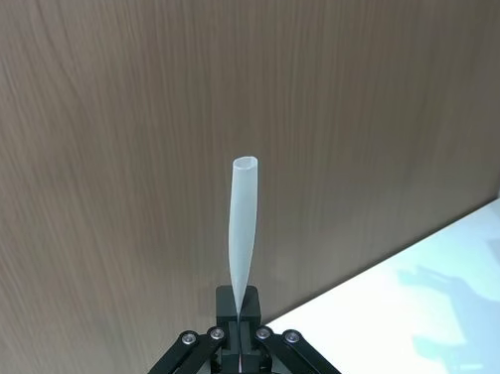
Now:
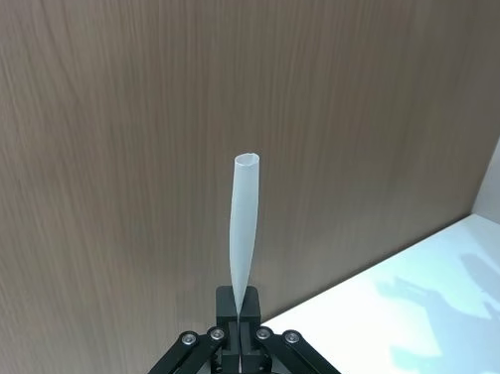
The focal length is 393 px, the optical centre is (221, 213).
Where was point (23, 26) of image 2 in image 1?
[22, 33]
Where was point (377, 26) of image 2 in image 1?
[383, 8]
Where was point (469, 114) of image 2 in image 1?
[489, 93]
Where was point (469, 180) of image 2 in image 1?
[493, 162]
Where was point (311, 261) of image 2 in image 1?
[328, 252]
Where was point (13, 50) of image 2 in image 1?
[14, 57]
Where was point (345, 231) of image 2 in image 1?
[362, 220]
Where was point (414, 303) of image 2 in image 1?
[436, 291]
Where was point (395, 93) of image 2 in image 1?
[406, 77]
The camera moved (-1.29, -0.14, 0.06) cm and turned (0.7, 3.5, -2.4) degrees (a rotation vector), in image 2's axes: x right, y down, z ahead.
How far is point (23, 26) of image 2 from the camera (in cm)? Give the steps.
In image 1: (22, 33)
Lens distortion: small
Without the rotation = (22, 33) rotated by (-0.7, -3.5, 2.4) degrees = (0, 24)
Parallax in x = 0 − 23 = -23 px
Pixels from centre = 0 − 221 = -221 px
Depth = (focal length × move right − pixels from centre × move ahead) / parallax = (393 × (-1.29) − (-221) × 0.06) / (-23) = (-506.97 − (-13.26)) / (-23) = -493.71 / (-23) = 21.5 cm
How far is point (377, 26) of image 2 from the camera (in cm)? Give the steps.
In image 1: (383, 8)
Lens distortion: small
Without the rotation = (383, 8) rotated by (-0.7, -3.5, 2.4) degrees = (363, 25)
Parallax in x = 363 − 377 = -14 px
Pixels from centre = 363 − 221 = 142 px
Depth = (focal length × move right − pixels from centre × move ahead) / parallax = (393 × (-1.29) − 142 × 0.06) / (-14) = (-506.97 − 8.52) / (-14) = -515.49 / (-14) = 36.8 cm
